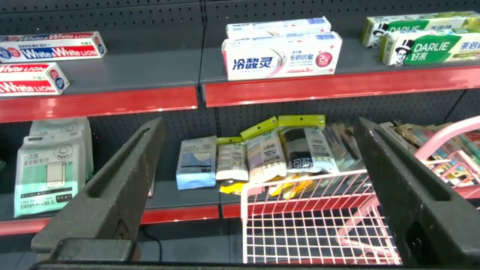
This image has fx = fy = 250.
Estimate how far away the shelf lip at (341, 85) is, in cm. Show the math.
True size ≈ 3.9 cm
Edge pixels: (341, 74), (342, 96)
Size in the image = sqrt((342 - 341)^2 + (96 - 74)^2) = 22 px
Depth = focal length * true size / size in the image = 250 * 3.9 / 22 = 44.3 cm
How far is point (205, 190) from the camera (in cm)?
76.8
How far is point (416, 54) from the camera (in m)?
0.44
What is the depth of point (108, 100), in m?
0.43
